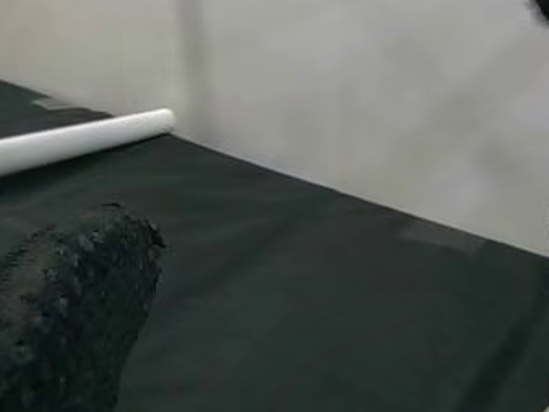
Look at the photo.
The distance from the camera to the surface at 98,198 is 23.7 in.
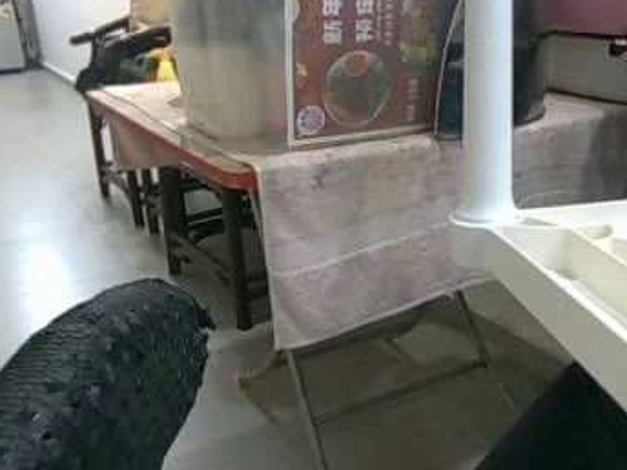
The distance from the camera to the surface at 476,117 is 21.1 in.
